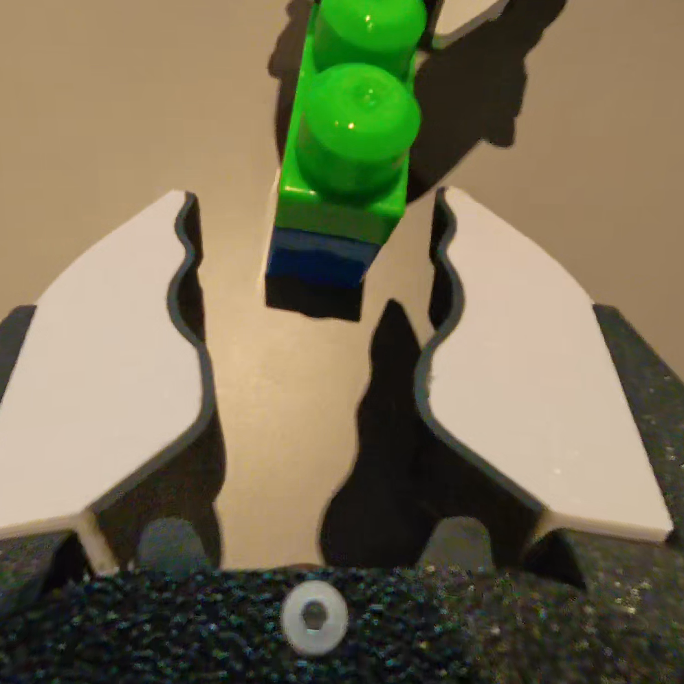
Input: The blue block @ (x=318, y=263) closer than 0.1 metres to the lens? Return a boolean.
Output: false
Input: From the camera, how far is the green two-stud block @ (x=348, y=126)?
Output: approx. 10.9 centimetres
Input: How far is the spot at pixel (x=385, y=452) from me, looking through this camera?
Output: approx. 17.6 centimetres
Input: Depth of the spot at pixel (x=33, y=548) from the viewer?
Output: approx. 6.3 centimetres
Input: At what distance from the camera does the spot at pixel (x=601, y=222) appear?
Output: approx. 21.2 centimetres
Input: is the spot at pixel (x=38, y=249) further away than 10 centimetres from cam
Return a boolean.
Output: true
